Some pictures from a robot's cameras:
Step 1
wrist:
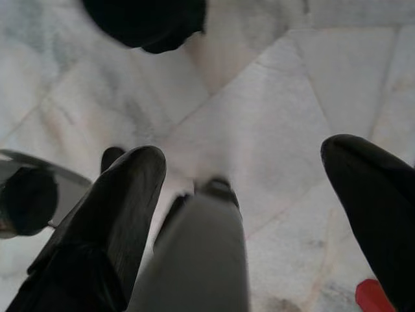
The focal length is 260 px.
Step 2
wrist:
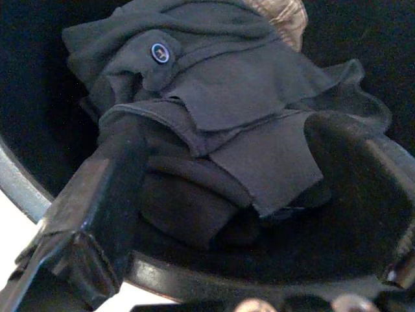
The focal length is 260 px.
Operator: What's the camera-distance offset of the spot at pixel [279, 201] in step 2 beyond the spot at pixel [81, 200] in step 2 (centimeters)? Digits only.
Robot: 7.3
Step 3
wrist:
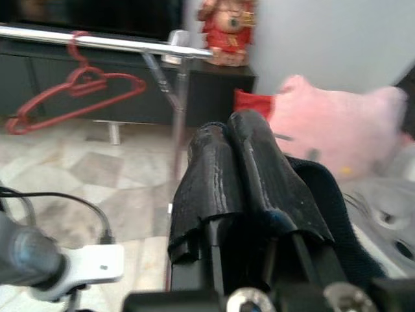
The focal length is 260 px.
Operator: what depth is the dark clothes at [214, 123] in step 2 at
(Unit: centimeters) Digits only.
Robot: 13.6
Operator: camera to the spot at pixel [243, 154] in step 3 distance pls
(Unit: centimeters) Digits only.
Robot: 7.0
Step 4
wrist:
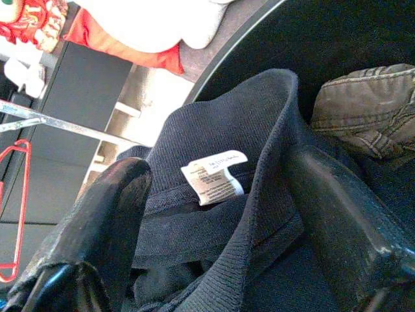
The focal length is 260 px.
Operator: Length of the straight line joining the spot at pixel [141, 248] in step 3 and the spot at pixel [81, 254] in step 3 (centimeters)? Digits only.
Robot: 76.1
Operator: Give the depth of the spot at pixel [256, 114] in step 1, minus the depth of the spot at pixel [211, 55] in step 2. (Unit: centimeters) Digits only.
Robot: 43.6
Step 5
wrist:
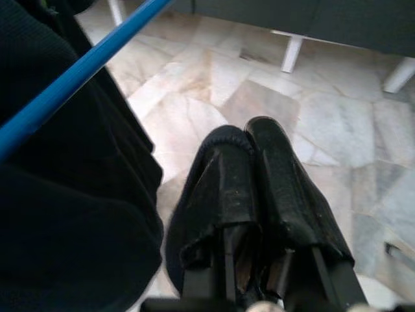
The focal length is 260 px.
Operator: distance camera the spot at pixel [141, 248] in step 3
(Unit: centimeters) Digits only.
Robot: 106.6
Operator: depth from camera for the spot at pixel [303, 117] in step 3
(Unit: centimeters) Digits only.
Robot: 77.7
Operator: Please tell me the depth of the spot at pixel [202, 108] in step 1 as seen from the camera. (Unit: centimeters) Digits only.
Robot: 60.8
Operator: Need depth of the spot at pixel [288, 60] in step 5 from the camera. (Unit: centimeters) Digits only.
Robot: 104.7
